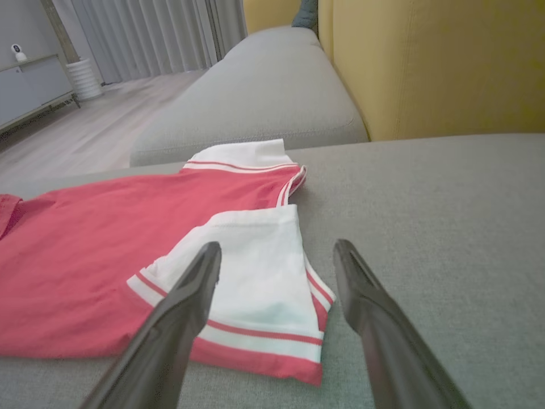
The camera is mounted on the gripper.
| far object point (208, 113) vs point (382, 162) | point (208, 113) |
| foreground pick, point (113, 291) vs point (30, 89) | point (113, 291) |
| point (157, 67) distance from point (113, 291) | 406.0 cm |
